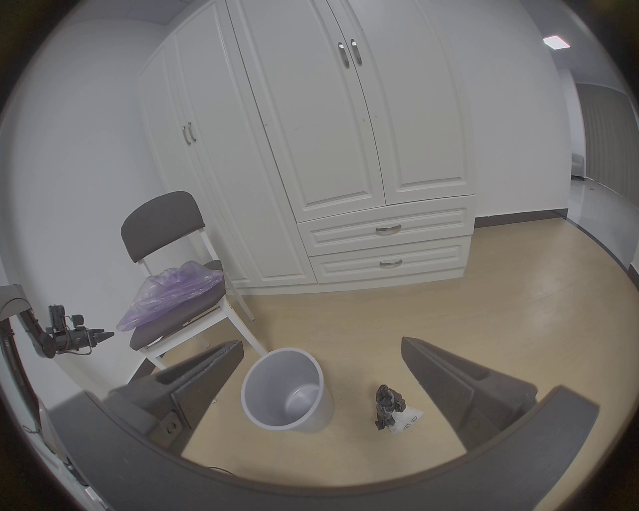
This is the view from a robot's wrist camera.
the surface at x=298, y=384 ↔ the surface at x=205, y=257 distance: 39 inches
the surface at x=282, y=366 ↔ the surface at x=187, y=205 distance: 29 inches
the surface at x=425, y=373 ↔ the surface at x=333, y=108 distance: 29 inches
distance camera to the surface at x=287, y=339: 31 inches
